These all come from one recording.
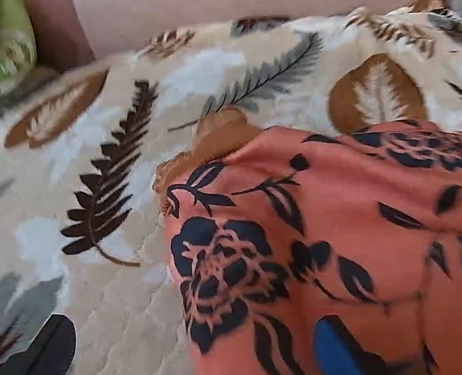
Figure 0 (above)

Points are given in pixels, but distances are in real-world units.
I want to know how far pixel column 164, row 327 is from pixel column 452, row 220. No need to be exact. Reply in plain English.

It's about 18 centimetres.

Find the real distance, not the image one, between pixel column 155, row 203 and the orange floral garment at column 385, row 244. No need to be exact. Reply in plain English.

16 centimetres

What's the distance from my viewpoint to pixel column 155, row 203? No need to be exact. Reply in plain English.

I'd say 25 centimetres.

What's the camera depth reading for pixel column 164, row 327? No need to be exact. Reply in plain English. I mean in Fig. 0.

It's 18 centimetres away.

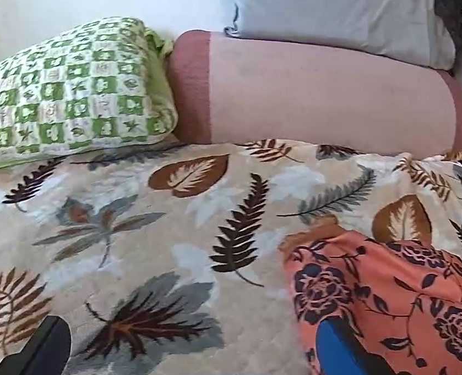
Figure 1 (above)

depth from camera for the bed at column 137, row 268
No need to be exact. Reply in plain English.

Estimated at 39 centimetres.

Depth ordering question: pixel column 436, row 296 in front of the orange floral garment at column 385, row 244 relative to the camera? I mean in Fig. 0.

Yep

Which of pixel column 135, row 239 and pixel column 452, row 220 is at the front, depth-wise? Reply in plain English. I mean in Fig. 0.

Pixel column 452, row 220 is nearer.

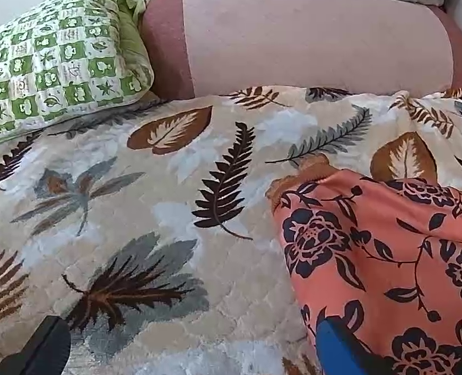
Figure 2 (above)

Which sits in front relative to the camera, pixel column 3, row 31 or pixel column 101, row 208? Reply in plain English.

It looks like pixel column 101, row 208 is nearer.

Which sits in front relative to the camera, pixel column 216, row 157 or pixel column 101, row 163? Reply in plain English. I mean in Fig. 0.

Pixel column 216, row 157 is closest.

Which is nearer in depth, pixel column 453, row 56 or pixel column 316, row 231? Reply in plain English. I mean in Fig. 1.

Closer: pixel column 316, row 231

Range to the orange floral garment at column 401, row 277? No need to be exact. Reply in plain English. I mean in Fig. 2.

That's 25 centimetres.

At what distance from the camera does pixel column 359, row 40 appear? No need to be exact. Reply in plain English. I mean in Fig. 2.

Around 65 centimetres.

